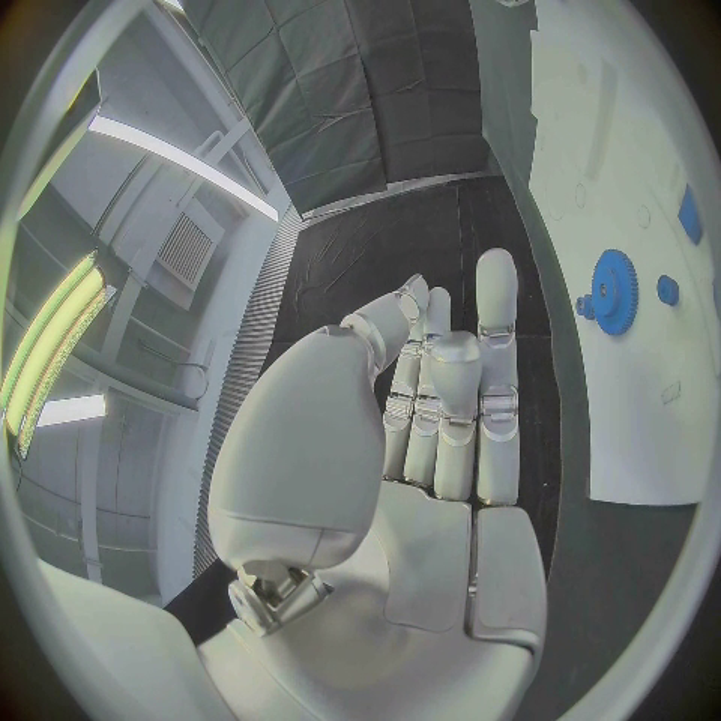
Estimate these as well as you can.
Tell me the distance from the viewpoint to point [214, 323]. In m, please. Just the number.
1.460
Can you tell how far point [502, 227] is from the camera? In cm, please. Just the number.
68.2
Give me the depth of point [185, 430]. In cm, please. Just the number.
123.8
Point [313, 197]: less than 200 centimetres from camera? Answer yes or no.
Yes.
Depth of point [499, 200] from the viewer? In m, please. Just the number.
0.715
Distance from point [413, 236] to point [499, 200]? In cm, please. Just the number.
45.0
